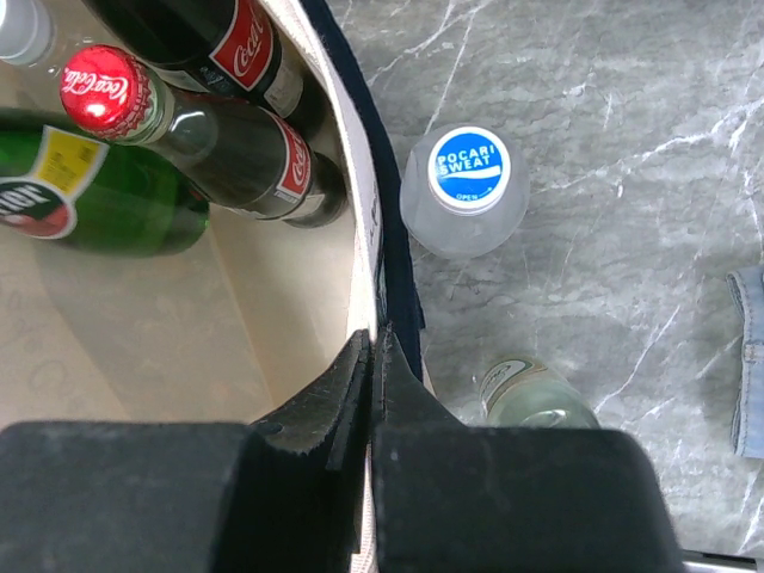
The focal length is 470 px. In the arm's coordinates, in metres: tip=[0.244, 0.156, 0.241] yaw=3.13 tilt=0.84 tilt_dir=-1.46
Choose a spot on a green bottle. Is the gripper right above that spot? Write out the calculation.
Green bottle: at (78, 191)
Going straight down, the gripper lands at: (426, 295)
Gap right in the image ≈ -0.140 m
Gap up in the image ≈ 0.056 m
Image right, in the arm's axes = (cos(yaw), sin(yaw)) = (cos(3.13), sin(3.13)) = (-1.000, 0.012)
Image up, in the arm's axes = (-sin(yaw), cos(yaw)) = (-0.012, -1.000)
Move = gap right × image right + gap up × image up = -0.140 × (-1.000, 0.012) + 0.056 × (-0.012, -1.000) = (0.139, -0.058) m
Goal = tip + move = (0.244, 0.156) + (0.139, -0.058) = (0.383, 0.098) m
Length of the move = √(0.139² + (-0.058)²) = 0.151 m
Lined up (within 0.02 m)? 0.151 ≥ 0.02, so no
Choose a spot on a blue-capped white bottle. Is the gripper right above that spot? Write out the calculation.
Blue-capped white bottle: at (466, 191)
Going straight down, the gripper lands at: (426, 295)
Gap right in the image ≈ 0.028 m
Gap up in the image ≈ 0.050 m
Image right, in the arm's axes = (cos(yaw), sin(yaw)) = (cos(3.13), sin(3.13)) = (-1.000, 0.012)
Image up, in the arm's axes = (-sin(yaw), cos(yaw)) = (-0.012, -1.000)
Move = gap right × image right + gap up × image up = 0.028 × (-1.000, 0.012) + 0.050 × (-0.012, -1.000) = (-0.029, -0.050) m
Goal = tip + move = (0.244, 0.156) + (-0.029, -0.050) = (0.215, 0.106) m
Length of the move = √((-0.029)² + (-0.050)²) = 0.058 m
Lined up (within 0.02 m)? 0.058 ≥ 0.02, so no
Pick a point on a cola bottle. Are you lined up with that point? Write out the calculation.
Cola bottle: at (234, 148)
Going straight down, the gripper lands at: (426, 295)
Gap right in the image ≈ -0.071 m
Gap up in the image ≈ 0.075 m
Image right, in the arm's axes = (cos(yaw), sin(yaw)) = (cos(3.13), sin(3.13)) = (-1.000, 0.012)
Image up, in the arm's axes = (-sin(yaw), cos(yaw)) = (-0.012, -1.000)
Move = gap right × image right + gap up × image up = -0.071 × (-1.000, 0.012) + 0.075 × (-0.012, -1.000) = (0.070, -0.076) m
Goal = tip + move = (0.244, 0.156) + (0.070, -0.076) = (0.314, 0.080) m
Length of the move = √(0.070² + (-0.076)²) = 0.103 m
Lined up (within 0.02 m)? 0.103 ≥ 0.02, so no
